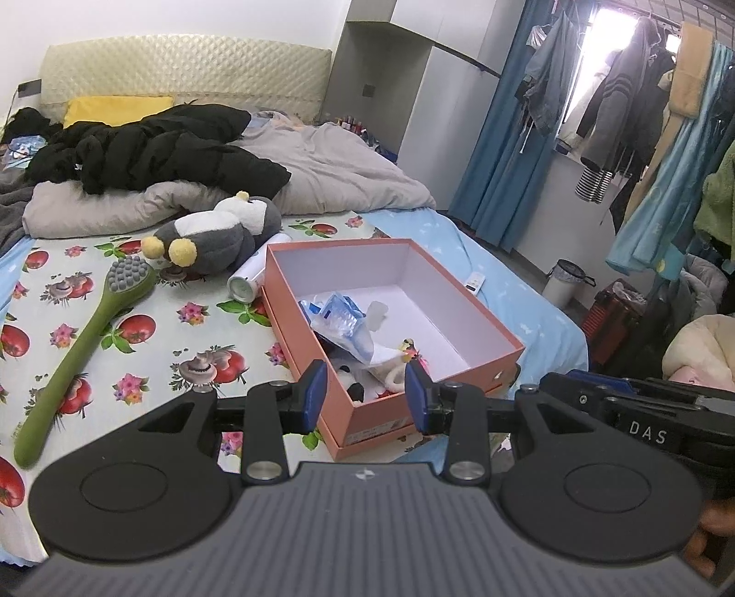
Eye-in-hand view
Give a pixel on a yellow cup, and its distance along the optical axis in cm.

I can't see the yellow cup here.

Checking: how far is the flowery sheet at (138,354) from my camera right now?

Close to 44.5 centimetres.

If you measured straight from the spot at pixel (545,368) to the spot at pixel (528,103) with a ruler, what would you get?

Approximately 137.7 centimetres.

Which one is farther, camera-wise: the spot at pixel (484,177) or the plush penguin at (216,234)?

That would be the spot at pixel (484,177).

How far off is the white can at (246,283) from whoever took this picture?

58.6 centimetres, roughly.

